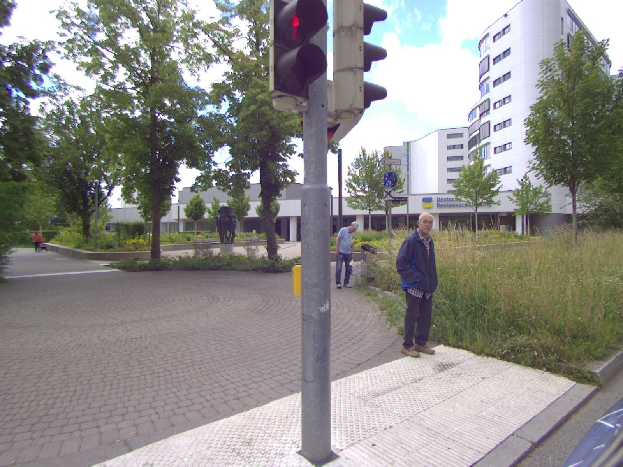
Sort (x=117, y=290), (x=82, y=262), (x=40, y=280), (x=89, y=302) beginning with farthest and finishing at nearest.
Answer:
(x=82, y=262) → (x=40, y=280) → (x=117, y=290) → (x=89, y=302)

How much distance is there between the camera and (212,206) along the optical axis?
51605mm

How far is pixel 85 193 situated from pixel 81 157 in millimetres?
3637

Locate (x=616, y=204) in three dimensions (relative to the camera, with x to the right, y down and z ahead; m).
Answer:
(19.02, -1.78, 24.72)

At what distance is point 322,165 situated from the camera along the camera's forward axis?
2.50 m

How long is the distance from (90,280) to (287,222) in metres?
55.5

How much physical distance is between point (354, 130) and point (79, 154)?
935 inches

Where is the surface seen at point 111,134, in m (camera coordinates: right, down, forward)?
(-7.54, -3.58, 14.28)

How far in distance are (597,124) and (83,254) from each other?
73.2 feet

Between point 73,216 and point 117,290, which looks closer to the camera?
point 117,290

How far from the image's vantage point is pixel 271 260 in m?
13.6

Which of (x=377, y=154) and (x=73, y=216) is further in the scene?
(x=73, y=216)

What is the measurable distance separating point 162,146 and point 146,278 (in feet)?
21.8

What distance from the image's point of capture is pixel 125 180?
14.2 m

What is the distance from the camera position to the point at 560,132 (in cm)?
1155

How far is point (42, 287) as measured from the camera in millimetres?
9815

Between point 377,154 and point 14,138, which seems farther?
point 377,154

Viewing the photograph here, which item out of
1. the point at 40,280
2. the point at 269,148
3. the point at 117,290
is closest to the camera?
the point at 117,290

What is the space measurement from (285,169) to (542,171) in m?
8.40

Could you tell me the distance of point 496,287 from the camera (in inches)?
213

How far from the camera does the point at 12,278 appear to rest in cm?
1144

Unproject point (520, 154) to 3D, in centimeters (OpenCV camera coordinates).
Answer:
(2869, -1045, 5406)

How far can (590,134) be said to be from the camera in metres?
11.6
